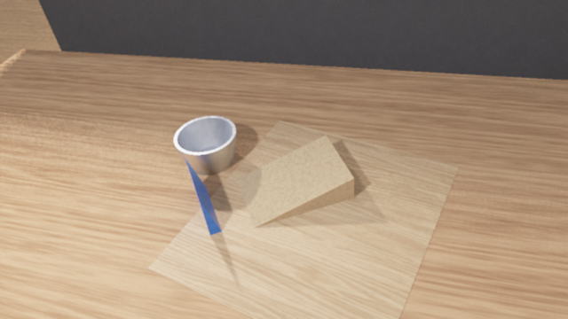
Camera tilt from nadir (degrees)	49
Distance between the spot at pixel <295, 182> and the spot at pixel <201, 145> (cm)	20.5
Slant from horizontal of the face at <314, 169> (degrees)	15
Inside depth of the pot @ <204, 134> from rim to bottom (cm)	5.4
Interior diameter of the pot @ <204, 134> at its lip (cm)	9.3
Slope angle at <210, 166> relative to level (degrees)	75
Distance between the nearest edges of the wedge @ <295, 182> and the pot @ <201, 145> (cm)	3.1
